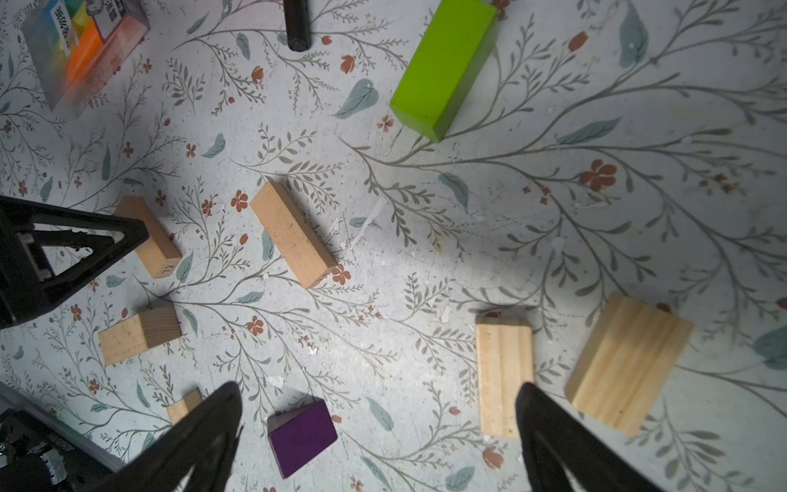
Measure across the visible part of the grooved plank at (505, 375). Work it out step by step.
True size ≈ 2.9 cm
Edges: (478, 377), (534, 374)
Size in pixels = √((534 − 478)² + (377 − 374)²) = 56 px
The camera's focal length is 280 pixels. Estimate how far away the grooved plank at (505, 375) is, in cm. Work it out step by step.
Distance = focal length × true size / size in pixels = 280 × 2.9 / 56 = 14.5 cm
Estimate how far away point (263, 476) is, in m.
0.228
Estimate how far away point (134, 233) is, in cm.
21.4
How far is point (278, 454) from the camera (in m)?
0.186
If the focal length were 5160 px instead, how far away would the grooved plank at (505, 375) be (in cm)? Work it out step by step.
Distance = focal length × true size / size in pixels = 5160 × 2.9 / 56 = 267.2 cm
